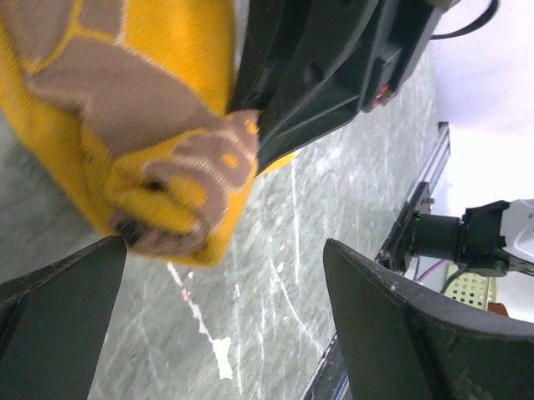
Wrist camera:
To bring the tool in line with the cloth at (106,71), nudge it left.
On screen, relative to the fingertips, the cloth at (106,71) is higher.
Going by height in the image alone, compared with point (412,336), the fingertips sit higher.
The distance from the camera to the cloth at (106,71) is 0.149 metres.
